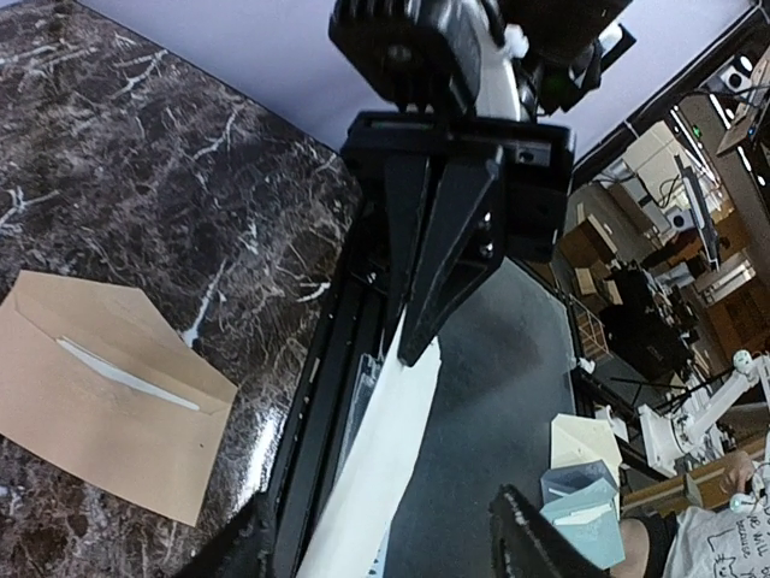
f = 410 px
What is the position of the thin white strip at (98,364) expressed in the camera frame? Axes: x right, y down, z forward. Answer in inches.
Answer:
(-8.6, 2.3, 10.8)
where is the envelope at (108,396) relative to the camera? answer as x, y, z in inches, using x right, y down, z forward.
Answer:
(-8.1, 3.2, 10.5)
